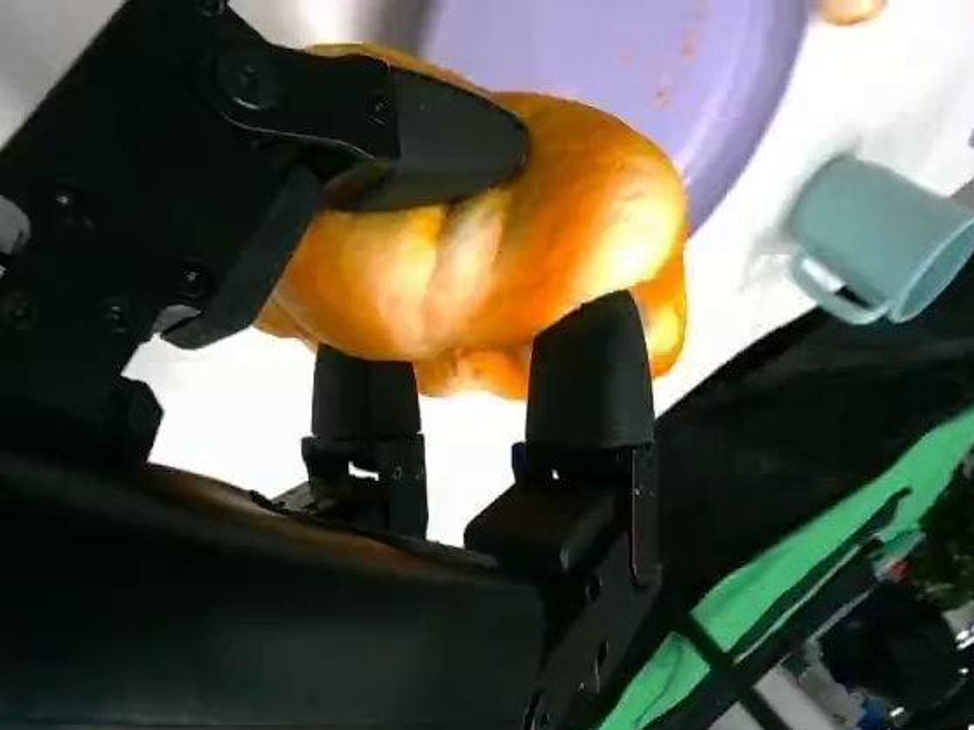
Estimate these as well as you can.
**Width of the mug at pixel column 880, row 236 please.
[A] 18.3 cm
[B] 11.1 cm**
B

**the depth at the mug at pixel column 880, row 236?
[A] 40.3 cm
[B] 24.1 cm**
A

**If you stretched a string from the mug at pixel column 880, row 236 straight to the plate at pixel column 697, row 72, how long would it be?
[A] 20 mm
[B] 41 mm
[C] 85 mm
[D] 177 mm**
D

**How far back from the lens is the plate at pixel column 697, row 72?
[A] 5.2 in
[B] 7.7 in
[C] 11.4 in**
C

